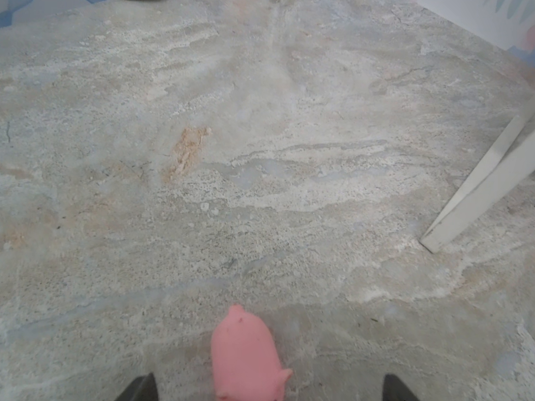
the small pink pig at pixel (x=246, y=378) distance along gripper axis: 0.027 m
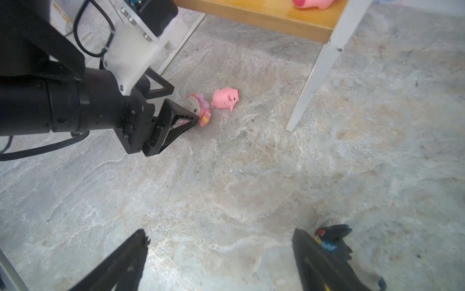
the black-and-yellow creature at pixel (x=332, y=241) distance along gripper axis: 0.052 m
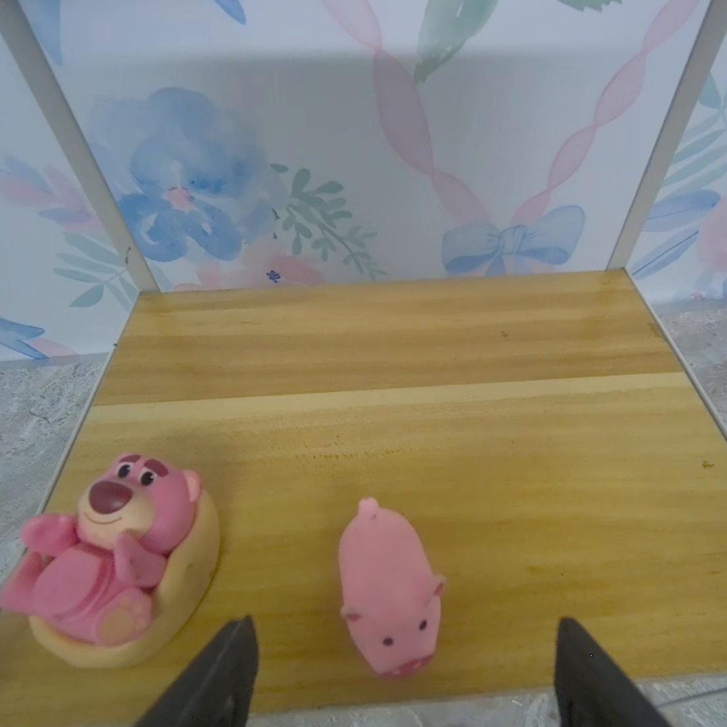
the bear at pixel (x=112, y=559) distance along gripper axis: 0.036 m
